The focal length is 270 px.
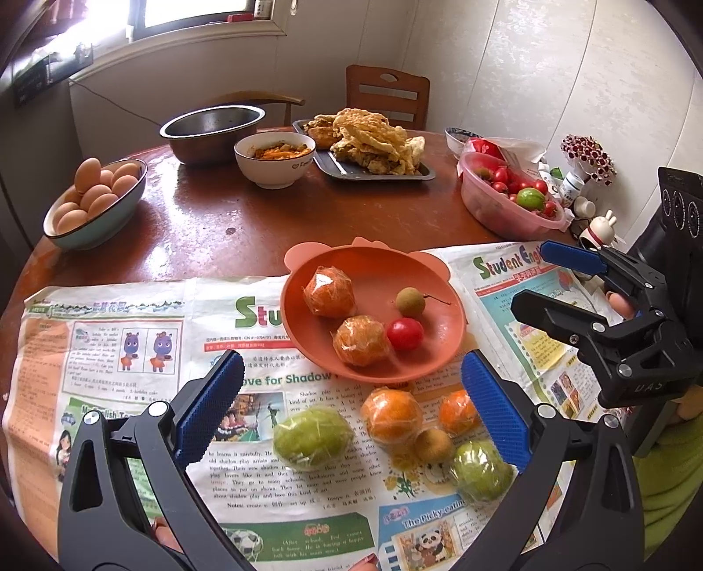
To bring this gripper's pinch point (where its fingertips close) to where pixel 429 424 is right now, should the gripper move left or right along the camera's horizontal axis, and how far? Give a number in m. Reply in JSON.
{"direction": "right", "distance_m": 0.061}

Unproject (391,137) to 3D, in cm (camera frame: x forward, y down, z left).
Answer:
(39.8, -23.7, -6.6)

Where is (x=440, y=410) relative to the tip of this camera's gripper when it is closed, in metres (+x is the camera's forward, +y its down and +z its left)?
(0.044, 0.059, -0.065)

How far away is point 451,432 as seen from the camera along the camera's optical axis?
0.164 metres

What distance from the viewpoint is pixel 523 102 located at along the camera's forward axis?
2.159ft

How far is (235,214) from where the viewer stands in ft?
1.005

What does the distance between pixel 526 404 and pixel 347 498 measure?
139mm

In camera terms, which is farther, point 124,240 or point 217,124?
point 217,124

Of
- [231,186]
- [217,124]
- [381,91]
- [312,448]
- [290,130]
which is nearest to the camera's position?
[312,448]

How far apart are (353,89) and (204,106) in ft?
1.964

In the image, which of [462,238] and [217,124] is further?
[217,124]

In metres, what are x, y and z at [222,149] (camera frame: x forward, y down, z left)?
(0.344, -0.201, 0.197)

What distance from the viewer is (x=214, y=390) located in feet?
0.273

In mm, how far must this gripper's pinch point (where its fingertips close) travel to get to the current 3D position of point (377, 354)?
64

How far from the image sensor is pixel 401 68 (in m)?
1.063

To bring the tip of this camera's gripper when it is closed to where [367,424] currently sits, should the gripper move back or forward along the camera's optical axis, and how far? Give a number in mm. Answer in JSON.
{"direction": "forward", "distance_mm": 22}

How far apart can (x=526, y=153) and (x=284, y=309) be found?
1.700 feet

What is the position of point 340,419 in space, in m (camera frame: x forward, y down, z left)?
(0.152, 0.085, 0.007)

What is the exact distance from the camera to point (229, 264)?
0.254 meters

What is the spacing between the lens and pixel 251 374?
0.185m

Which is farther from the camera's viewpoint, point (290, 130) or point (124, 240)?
point (290, 130)

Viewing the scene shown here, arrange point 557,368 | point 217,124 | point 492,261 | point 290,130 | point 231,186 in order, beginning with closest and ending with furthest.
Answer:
point 557,368, point 492,261, point 231,186, point 217,124, point 290,130

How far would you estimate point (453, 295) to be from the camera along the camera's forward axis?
239 mm

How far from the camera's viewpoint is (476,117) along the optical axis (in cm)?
85.9

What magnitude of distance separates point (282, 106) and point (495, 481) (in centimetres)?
126.7

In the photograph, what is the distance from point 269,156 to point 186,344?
282 mm

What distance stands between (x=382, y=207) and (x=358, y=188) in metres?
0.054
